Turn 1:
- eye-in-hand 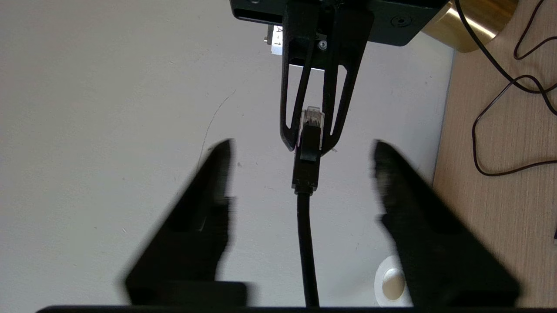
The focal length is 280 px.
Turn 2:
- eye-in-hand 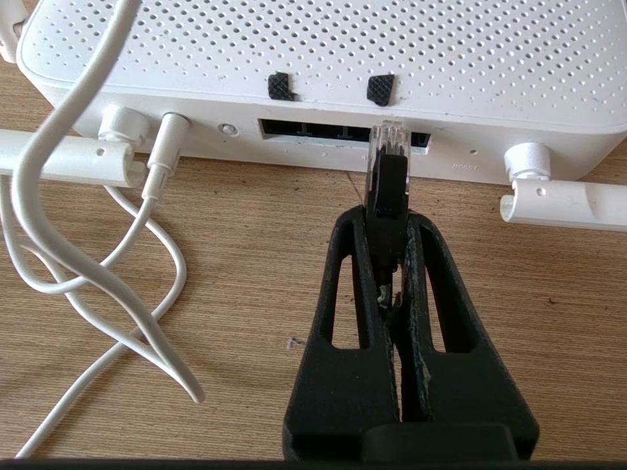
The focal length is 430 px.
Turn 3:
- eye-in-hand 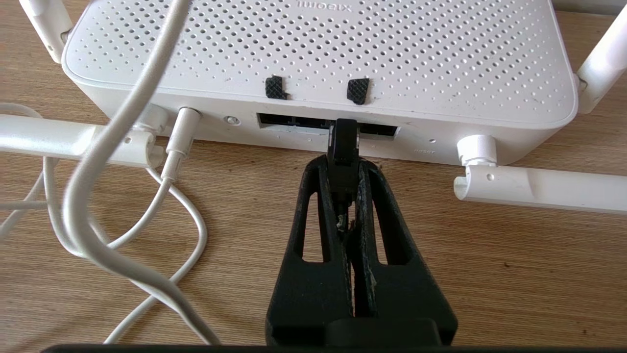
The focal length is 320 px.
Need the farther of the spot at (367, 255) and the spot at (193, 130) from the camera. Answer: the spot at (193, 130)
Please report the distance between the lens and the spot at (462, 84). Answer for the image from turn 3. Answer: 12.7 cm
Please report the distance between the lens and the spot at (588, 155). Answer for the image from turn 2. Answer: 14.0 cm
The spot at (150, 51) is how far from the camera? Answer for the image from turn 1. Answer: 39.4 cm
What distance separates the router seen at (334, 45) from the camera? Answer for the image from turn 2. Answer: 14.6 cm
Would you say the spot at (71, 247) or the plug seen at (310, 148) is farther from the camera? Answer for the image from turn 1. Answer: the spot at (71, 247)
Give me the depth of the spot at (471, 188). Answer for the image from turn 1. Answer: 42.4 cm
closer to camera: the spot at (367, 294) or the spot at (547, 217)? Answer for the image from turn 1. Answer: the spot at (547, 217)
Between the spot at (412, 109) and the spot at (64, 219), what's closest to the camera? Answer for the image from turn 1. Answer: the spot at (64, 219)
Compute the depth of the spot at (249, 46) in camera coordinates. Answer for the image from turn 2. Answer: 14.8 cm
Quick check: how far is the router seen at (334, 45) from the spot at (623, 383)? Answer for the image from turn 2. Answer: 15.0 cm
